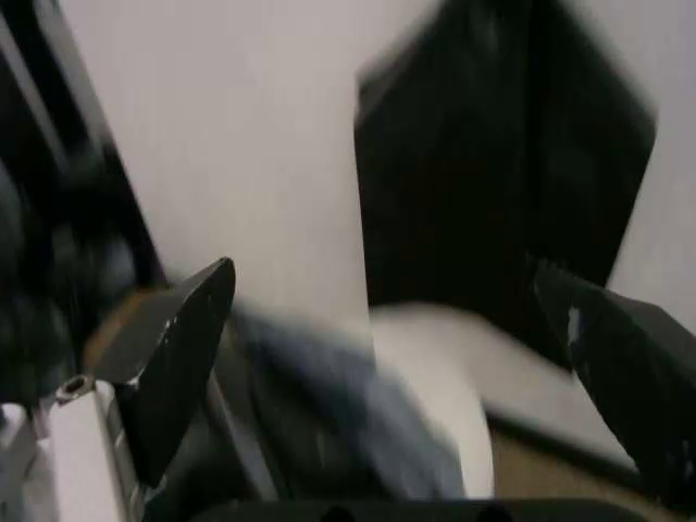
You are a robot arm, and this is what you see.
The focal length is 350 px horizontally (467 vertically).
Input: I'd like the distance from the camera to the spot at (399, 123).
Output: About 411 mm
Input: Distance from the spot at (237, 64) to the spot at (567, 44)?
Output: About 426 mm
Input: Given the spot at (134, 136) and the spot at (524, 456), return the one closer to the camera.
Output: The spot at (524, 456)
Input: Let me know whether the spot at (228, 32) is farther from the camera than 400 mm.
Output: Yes
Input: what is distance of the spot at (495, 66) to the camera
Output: About 345 mm
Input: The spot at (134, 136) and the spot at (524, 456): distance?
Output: About 877 mm
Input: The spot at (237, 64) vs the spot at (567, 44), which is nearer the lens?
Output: The spot at (567, 44)
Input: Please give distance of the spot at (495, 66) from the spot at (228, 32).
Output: About 371 mm
